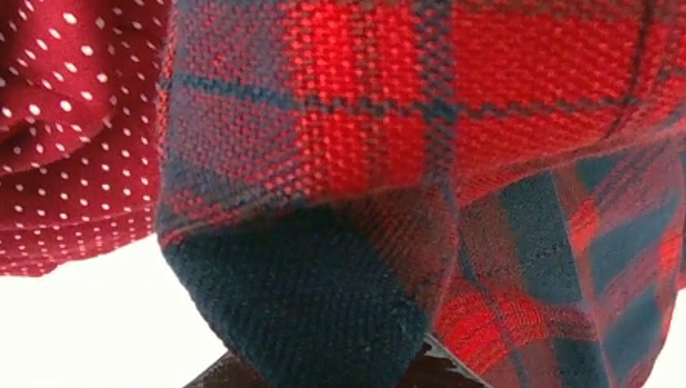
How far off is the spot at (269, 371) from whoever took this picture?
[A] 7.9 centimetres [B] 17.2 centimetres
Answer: A
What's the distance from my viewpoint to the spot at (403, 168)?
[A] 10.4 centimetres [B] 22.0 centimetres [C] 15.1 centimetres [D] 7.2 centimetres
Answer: D
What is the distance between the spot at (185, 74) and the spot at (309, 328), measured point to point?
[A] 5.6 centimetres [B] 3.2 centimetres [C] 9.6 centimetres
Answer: B
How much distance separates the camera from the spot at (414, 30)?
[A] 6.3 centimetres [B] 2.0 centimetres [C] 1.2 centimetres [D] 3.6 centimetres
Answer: A
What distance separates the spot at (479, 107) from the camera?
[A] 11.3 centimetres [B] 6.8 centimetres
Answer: B
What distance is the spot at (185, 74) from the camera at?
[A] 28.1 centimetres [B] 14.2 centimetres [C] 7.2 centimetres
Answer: C
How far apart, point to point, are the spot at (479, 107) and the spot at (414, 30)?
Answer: 1.1 centimetres
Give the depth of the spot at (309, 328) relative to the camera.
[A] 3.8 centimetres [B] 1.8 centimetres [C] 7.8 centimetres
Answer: C
